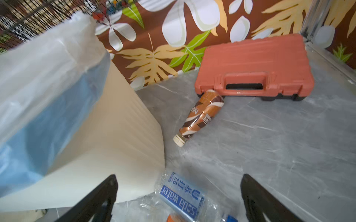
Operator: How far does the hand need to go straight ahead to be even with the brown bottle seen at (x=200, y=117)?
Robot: approx. 211 millimeters
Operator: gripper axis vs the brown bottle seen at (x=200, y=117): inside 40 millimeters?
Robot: no
